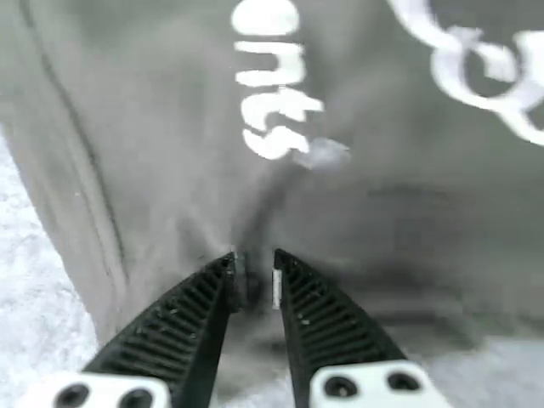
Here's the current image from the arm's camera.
measured distance the surface at (321, 348) to the surface at (71, 229) ... 9.7cm
distant one of the surface at (197, 388), the surface at (261, 235) ... the surface at (261, 235)
estimated depth of the surface at (149, 346) ... 9.7cm
d(the surface at (149, 346), the surface at (244, 392)) ... 9.3cm
camera-to-surface at (321, 348) distance ... 9.6cm
distance from camera to the surface at (524, 29) ... 11.9cm
measured distance the surface at (261, 235) to the surface at (197, 388) ... 6.8cm
